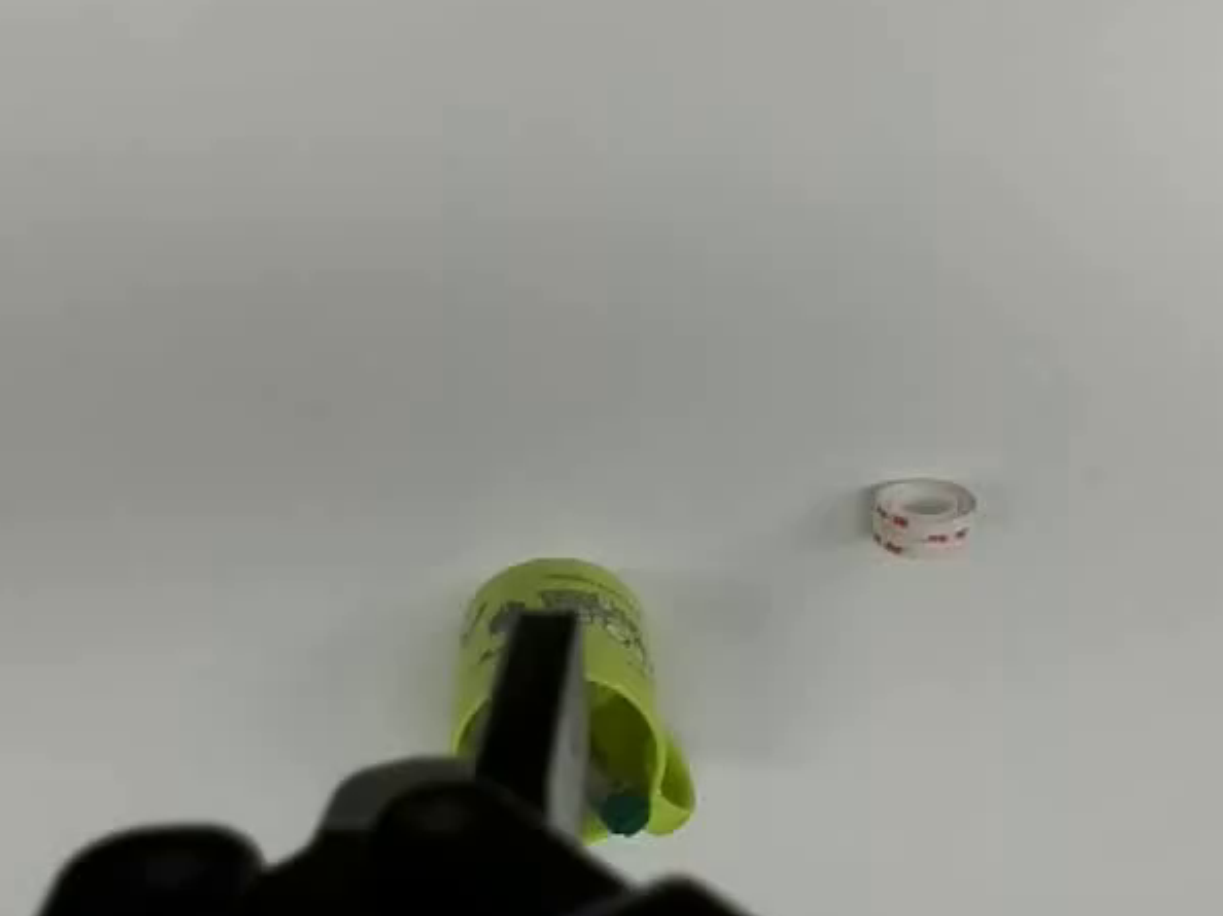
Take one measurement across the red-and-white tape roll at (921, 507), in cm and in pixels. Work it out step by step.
Physical size ≈ 4.3 cm
Edge pixels: (871, 517), (974, 517)
Size in pixels = 974 - 871 = 103 px
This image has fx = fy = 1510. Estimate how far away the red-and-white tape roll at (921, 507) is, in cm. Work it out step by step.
Depth = focal length * physical size / size in pixels = 1510 * 4.3 / 103 = 63.0 cm
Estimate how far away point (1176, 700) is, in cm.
73.3
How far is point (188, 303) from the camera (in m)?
0.596
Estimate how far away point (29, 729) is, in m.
0.670
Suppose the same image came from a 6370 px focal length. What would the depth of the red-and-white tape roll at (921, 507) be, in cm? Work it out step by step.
Depth = focal length * physical size / size in pixels = 6370 * 4.3 / 103 = 265.9 cm
